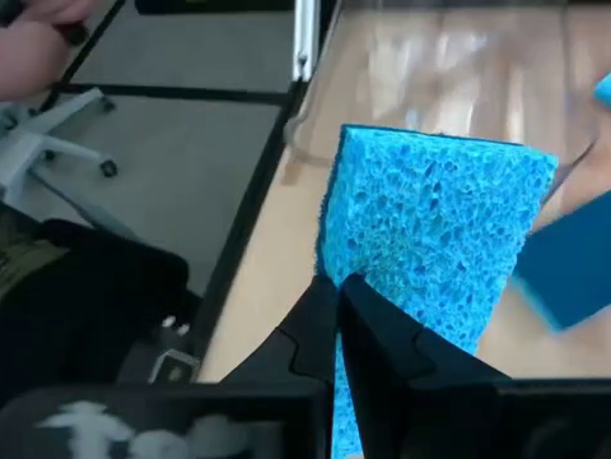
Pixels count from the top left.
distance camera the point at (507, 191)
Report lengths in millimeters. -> 108 mm
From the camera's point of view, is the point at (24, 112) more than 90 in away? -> no
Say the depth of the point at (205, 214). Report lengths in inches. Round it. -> 56 in
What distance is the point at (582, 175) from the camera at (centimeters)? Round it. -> 31 cm
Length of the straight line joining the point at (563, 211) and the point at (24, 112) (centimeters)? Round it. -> 194 cm
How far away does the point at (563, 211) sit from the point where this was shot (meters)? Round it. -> 0.30 m
